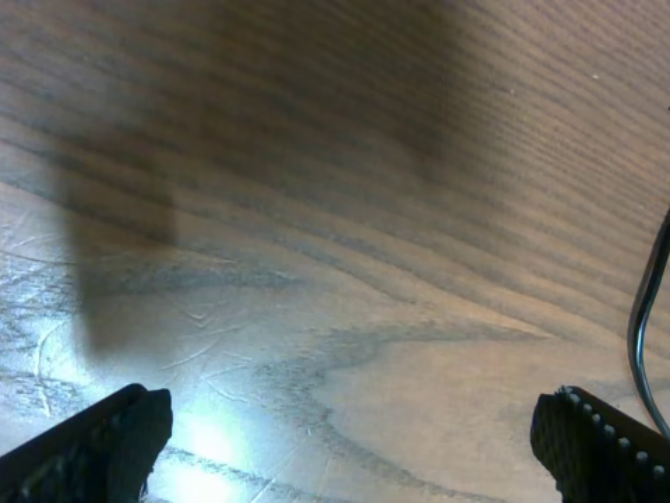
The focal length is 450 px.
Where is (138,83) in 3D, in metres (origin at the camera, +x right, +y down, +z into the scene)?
(-0.051, -0.044, 0.120)

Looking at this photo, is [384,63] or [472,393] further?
[472,393]

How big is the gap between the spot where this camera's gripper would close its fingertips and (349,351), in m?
0.060

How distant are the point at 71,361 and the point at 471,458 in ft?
0.492

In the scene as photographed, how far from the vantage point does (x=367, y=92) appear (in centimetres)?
13.8

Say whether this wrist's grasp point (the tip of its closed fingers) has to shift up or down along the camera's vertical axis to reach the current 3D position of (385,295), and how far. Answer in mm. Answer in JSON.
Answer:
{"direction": "up", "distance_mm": 19}

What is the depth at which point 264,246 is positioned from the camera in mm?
139

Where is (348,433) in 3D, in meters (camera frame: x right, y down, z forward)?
(0.005, 0.066, 0.163)

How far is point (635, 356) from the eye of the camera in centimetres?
19.5

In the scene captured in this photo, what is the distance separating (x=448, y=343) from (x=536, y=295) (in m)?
0.041

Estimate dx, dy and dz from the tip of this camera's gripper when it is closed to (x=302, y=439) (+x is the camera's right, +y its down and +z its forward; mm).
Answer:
(-14, 31, 63)

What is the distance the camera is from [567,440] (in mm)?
88

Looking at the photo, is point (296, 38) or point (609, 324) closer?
point (296, 38)

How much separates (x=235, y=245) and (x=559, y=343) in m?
0.136

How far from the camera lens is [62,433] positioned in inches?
2.84

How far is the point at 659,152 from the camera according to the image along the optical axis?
0.176 m

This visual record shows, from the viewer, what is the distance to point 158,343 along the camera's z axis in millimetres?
137

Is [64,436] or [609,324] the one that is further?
[609,324]

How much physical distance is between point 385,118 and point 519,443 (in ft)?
0.479

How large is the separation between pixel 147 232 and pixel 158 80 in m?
0.041

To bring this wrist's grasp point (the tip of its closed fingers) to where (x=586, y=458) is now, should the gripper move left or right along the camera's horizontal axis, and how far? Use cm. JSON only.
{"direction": "right", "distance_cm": 4.3}

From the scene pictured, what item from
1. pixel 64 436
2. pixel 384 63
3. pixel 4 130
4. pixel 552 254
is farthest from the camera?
pixel 552 254

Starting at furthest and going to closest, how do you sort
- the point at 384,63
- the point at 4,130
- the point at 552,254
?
1. the point at 552,254
2. the point at 384,63
3. the point at 4,130

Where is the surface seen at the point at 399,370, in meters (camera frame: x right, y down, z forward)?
(0.024, 0.043, 0.163)

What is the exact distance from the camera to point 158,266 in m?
0.132

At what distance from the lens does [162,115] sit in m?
0.123

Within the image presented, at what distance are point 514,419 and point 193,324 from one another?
0.135 meters
